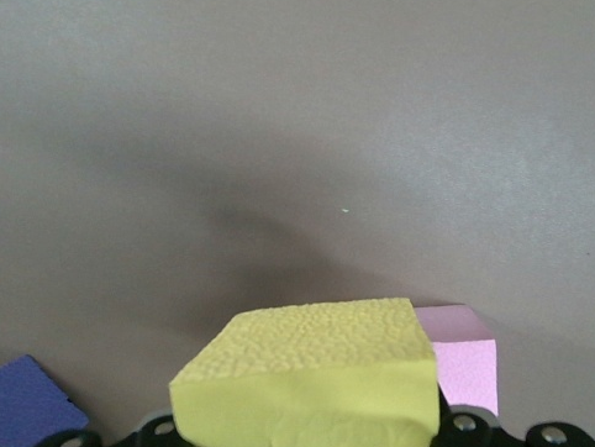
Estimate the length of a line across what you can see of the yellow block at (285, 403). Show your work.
Actual size ≈ 5.7 cm
Endpoints: (174, 412), (438, 393)
Size in the image = sqrt((438 - 174)^2 + (412 - 393)^2) = 265 px
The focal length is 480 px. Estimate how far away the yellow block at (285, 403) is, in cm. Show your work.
Depth = focal length * actual size / size in the image = 480 * 5.7 / 265 = 10.3 cm
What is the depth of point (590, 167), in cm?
27.3
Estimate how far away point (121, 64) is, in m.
0.28
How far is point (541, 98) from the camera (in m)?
0.27
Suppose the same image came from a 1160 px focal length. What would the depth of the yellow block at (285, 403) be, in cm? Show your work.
Depth = focal length * actual size / size in the image = 1160 * 5.7 / 265 = 25.0 cm
